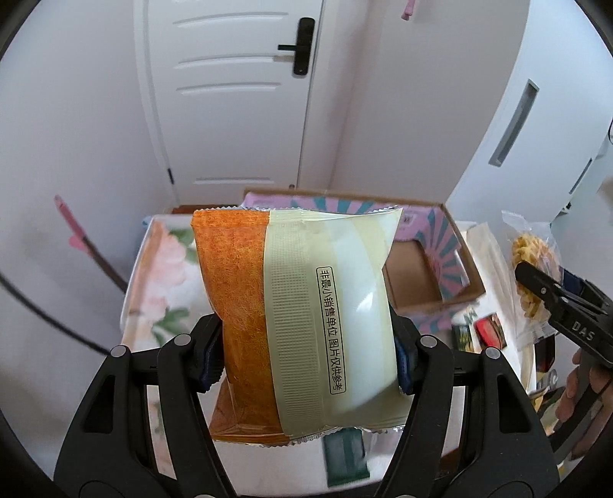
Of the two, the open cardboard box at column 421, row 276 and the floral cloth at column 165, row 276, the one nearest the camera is the floral cloth.
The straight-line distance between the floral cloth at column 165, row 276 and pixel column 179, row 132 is 98.5 cm.
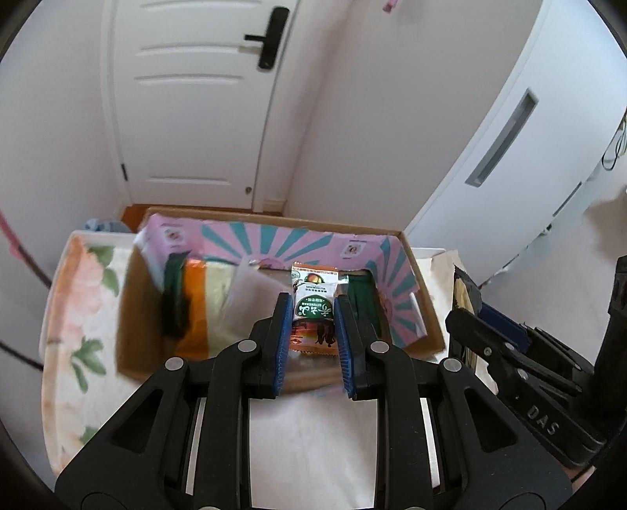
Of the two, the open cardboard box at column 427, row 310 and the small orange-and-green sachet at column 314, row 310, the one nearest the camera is the small orange-and-green sachet.
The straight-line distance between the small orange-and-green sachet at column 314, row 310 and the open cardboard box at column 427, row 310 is 18.5 cm.
